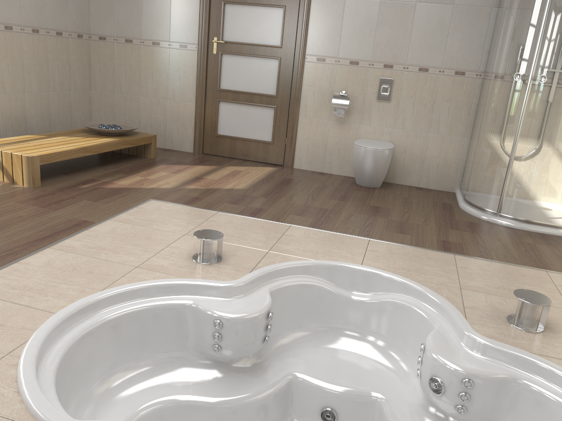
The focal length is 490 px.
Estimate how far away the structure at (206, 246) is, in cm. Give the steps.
Endpoints: (208, 229), (208, 264)
Physical size ≈ 17.6 cm
Size in the image = 264 - 229 = 35 px
Depth = focal length * physical size / size in the image = 490 * 17.6 / 35 = 246.4 cm
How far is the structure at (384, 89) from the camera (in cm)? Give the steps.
Endpoints: (386, 78), (383, 101)
Physical size ≈ 21.0 cm
Size in the image = sqrt((386 - 383)^2 + (101 - 78)^2) = 23 px
Depth = focal length * physical size / size in the image = 490 * 21.0 / 23 = 447.4 cm
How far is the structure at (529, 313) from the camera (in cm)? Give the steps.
Endpoints: (534, 291), (524, 330)
Physical size ≈ 17.7 cm
Size in the image = sqrt((534 - 524)^2 + (330 - 291)^2) = 40 px
Depth = focal length * physical size / size in the image = 490 * 17.7 / 40 = 216.8 cm
